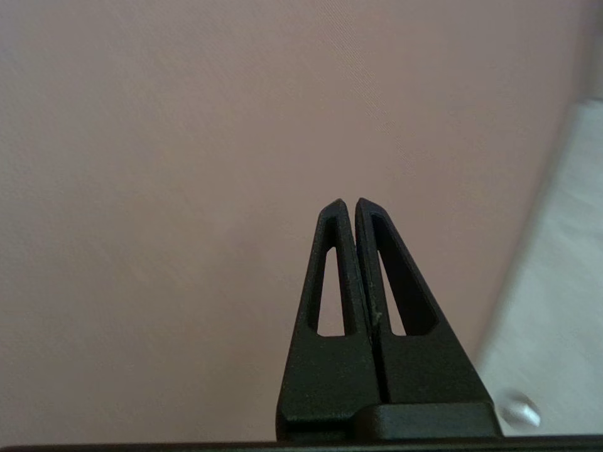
- point 554,80 depth from viewpoint: 713 mm
- est. distance point 487,294 to point 92,231: 697 mm
- farther of point 92,231 and point 220,83: Point 220,83
- point 487,294 distance from viewpoint: 727 mm
- camera-to-point 595,144 distance: 985 mm
- estimated depth of point 230,40: 224 mm
- d(point 223,358, point 595,144): 1101 mm
